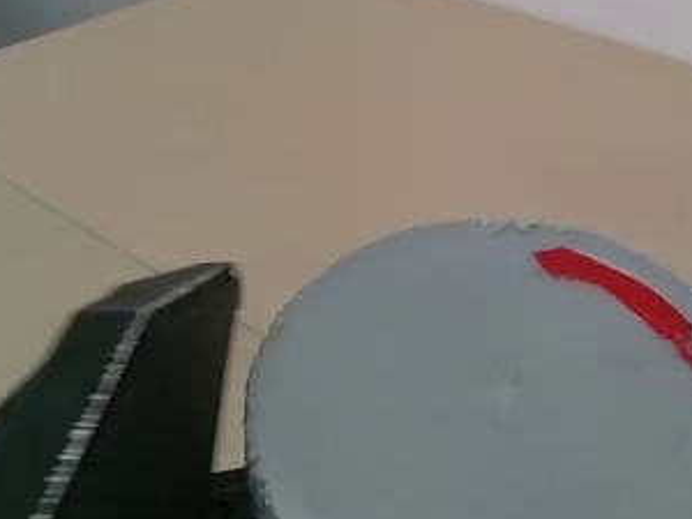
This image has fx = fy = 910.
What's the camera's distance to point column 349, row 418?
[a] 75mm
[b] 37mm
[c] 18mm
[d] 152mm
a

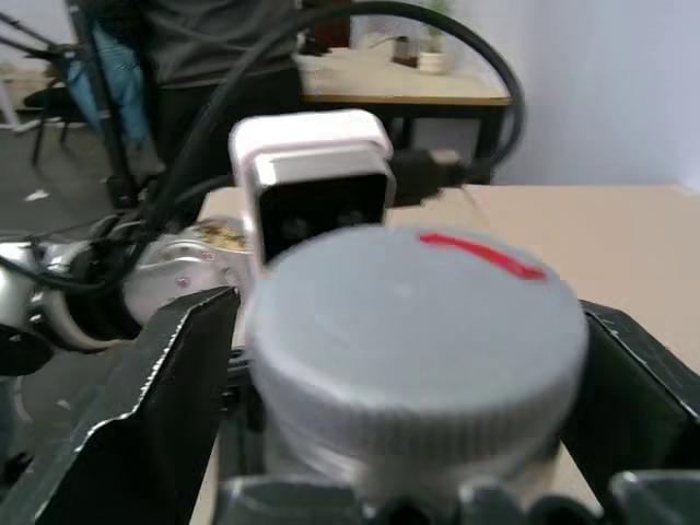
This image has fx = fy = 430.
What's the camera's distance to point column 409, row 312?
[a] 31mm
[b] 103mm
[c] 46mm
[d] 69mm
d

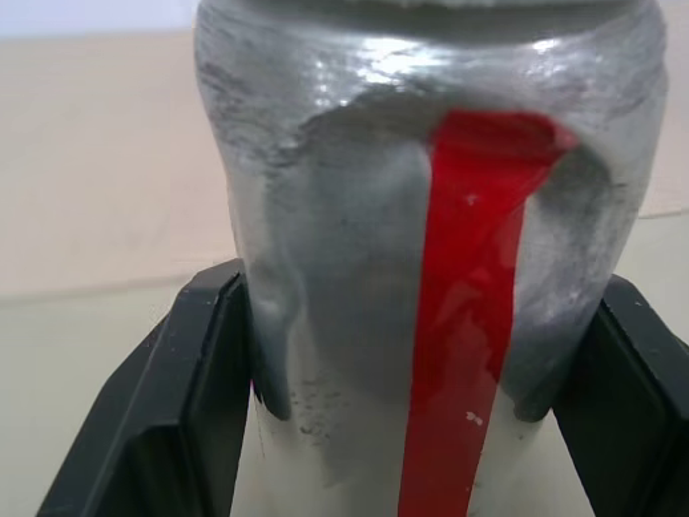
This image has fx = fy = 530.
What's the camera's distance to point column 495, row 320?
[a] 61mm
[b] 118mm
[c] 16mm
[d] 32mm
a

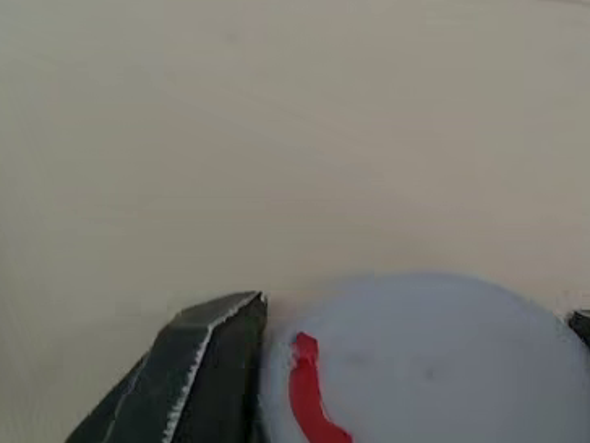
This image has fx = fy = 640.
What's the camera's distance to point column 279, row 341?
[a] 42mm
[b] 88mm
b

